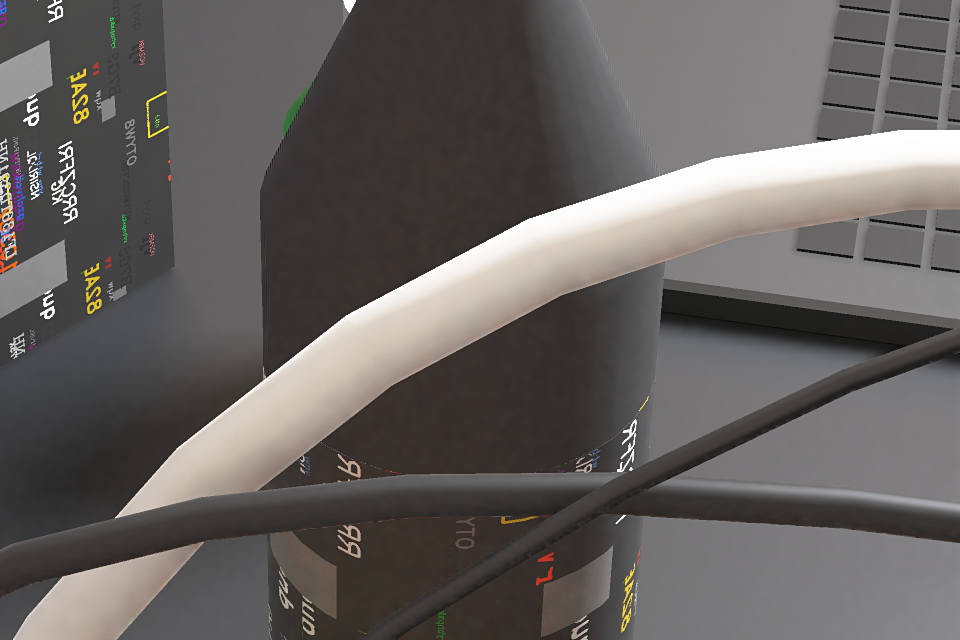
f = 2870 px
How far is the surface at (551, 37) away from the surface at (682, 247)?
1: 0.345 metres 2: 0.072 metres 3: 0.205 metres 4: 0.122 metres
4: 0.122 metres
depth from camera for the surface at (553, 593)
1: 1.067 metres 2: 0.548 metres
2: 0.548 metres
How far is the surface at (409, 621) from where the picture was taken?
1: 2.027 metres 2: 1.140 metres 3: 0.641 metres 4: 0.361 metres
4: 0.361 metres
